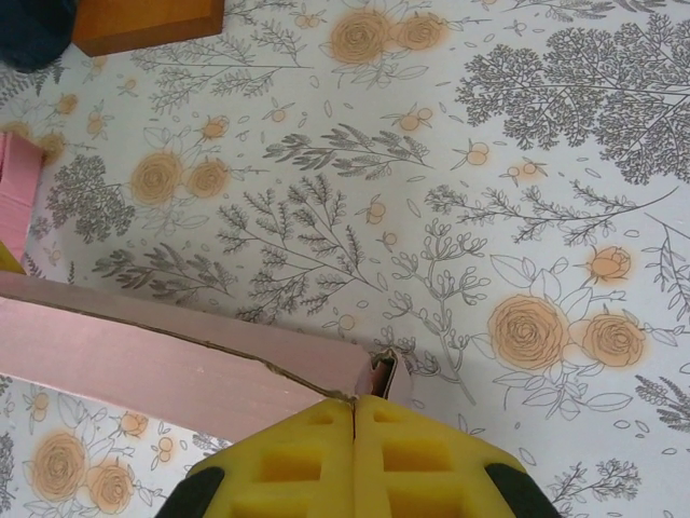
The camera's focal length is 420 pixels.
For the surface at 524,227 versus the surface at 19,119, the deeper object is the surface at 19,119.
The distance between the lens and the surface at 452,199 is 247 mm.
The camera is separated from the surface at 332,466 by 64 mm.
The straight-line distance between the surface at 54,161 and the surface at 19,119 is 61 mm.
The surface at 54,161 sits 322 mm from the camera.
